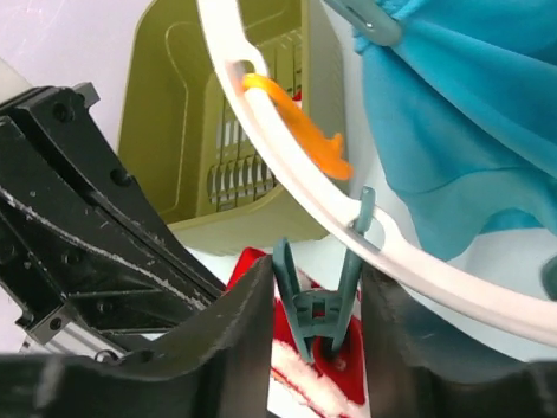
* **the point at (470, 261) depth value:** 510 millimetres.
* **distance the point at (46, 329) to the point at (11, 20):** 642 millimetres.
* **the point at (46, 329) depth estimate:** 216 millimetres.
* **real distance the point at (470, 261) to the point at (4, 197):** 455 millimetres.
* **distance from camera to the point at (51, 313):** 216 millimetres.
* **d(the point at (56, 303), the point at (458, 357)):** 193 millimetres.
